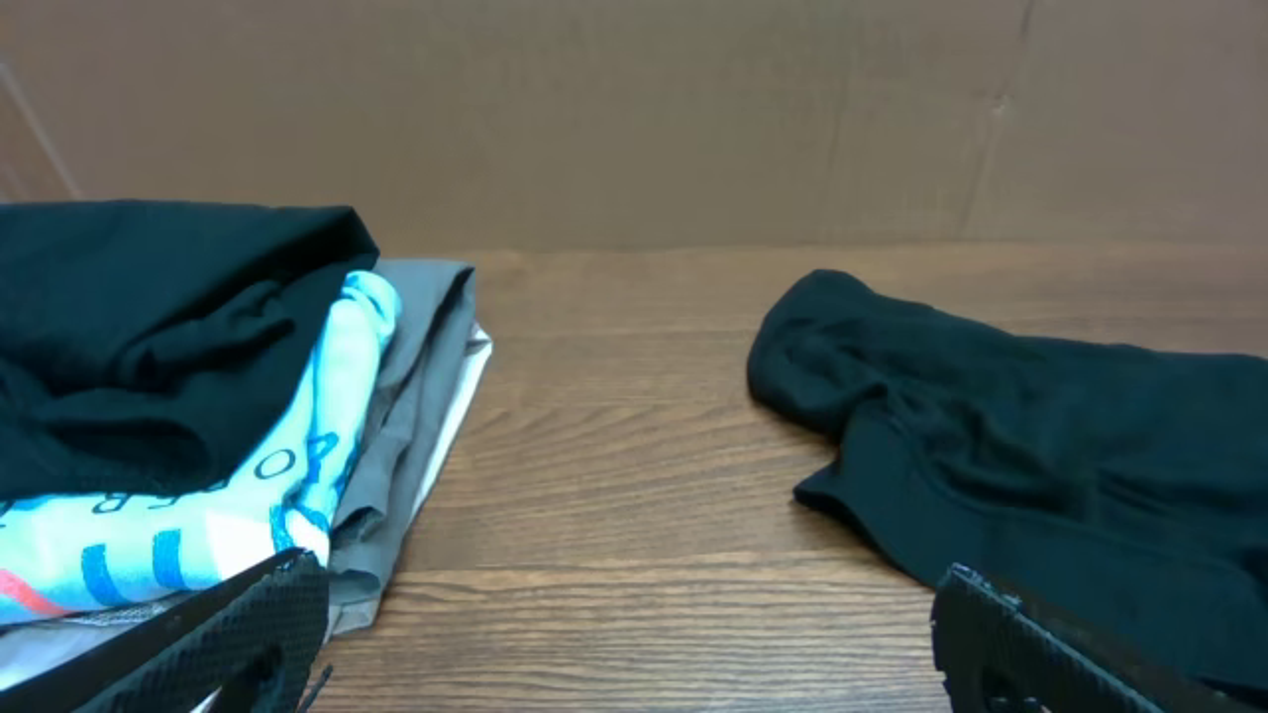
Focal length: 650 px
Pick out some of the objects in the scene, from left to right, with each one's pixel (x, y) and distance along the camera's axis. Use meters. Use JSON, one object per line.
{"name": "light blue printed cloth", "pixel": [58, 555], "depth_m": 0.204}
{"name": "dark green cloth", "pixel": [147, 347], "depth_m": 0.252}
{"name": "gray cloth", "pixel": [415, 387], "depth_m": 0.346}
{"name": "dark green cloth", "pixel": [1122, 486], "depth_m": 0.341}

